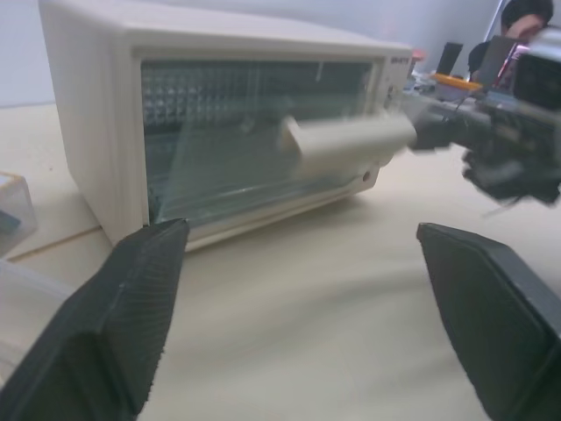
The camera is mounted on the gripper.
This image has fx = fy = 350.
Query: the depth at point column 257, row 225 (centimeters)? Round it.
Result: 32 cm
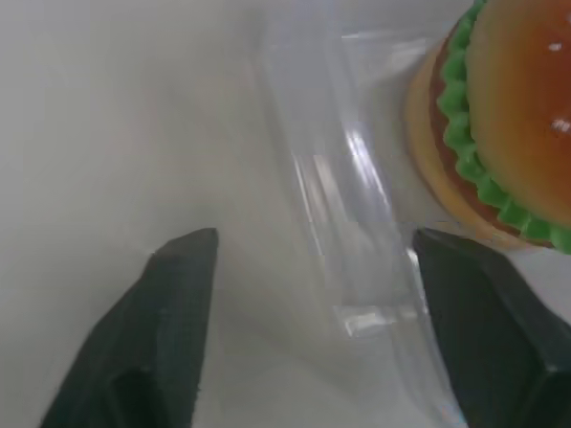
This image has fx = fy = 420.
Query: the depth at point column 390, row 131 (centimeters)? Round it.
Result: 16 cm
